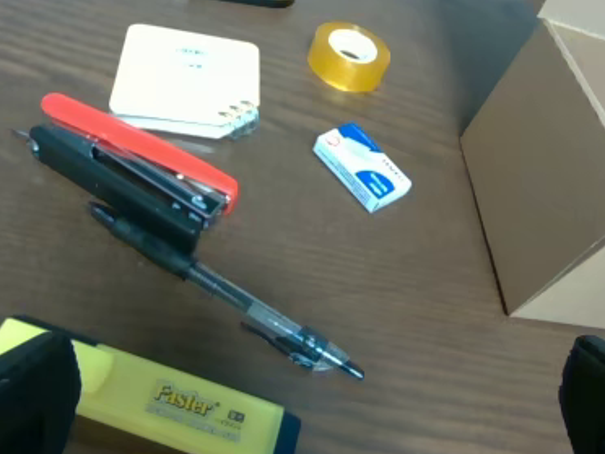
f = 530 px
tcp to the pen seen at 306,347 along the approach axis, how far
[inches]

4.0 in

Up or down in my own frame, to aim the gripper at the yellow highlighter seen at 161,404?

down

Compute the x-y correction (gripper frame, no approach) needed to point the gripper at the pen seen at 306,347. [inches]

left: 0.1 in, down: 3.7 in

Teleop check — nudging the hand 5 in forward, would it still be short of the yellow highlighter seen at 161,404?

no

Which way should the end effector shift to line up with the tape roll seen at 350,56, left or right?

right

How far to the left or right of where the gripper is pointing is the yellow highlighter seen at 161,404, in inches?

left: 2.2 in

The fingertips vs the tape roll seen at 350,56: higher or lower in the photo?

lower

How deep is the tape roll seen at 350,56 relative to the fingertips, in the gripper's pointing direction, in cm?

28.7 cm

